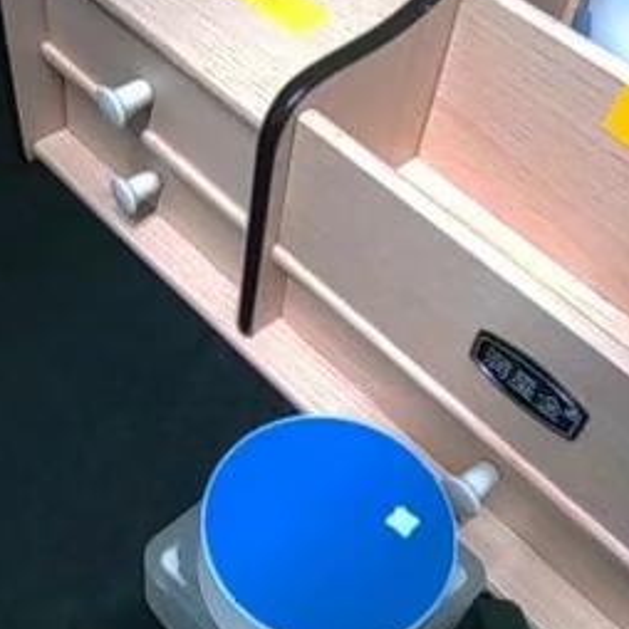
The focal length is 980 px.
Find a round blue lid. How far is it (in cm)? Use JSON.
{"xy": [325, 518], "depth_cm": 20.2}
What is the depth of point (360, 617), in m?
0.19
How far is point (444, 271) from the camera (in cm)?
21.6
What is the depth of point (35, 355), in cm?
29.0
